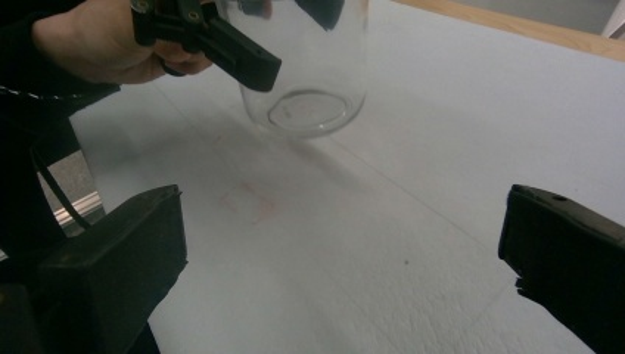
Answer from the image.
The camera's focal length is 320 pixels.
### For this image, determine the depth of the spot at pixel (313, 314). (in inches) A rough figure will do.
About 8 in from the camera.

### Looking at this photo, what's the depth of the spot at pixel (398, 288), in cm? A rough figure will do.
Estimated at 21 cm.

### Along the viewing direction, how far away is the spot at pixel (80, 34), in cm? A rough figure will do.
It's roughly 22 cm from the lens.

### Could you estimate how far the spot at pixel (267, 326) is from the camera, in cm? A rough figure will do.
Approximately 20 cm.

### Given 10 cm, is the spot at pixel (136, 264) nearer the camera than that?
Yes.

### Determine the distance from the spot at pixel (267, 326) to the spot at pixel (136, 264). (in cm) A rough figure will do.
Close to 15 cm.

